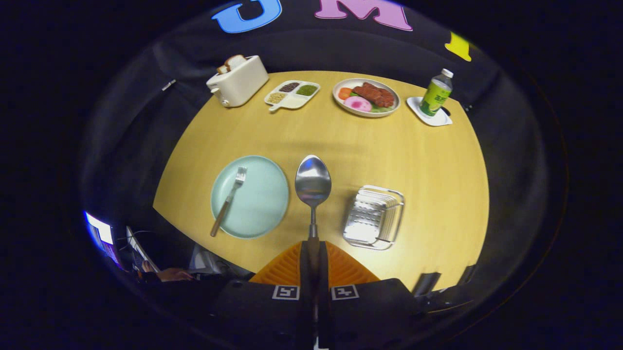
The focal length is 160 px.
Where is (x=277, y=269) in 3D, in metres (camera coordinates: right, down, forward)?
(-0.025, 0.068, 0.089)

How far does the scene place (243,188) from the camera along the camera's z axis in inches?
13.84

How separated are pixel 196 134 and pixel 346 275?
688mm

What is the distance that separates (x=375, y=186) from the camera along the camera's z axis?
1.041 ft

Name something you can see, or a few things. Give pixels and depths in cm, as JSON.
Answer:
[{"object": "spoon", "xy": [313, 182], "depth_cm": 16.1}]

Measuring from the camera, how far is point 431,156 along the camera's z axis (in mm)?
318

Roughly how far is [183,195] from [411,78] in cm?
96.6

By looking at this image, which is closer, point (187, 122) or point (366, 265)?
point (366, 265)

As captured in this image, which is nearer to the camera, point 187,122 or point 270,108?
point 270,108

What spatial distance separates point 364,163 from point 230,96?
49.5 cm

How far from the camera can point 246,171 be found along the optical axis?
362mm

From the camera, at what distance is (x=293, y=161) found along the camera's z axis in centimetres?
36.6

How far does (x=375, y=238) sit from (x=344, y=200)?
111mm

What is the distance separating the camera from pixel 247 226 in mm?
322

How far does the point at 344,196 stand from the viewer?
32.1 cm

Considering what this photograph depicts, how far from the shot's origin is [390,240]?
0.27 m

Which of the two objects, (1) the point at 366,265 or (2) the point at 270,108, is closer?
(1) the point at 366,265

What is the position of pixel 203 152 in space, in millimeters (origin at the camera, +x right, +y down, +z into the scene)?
(-375, -111, 431)
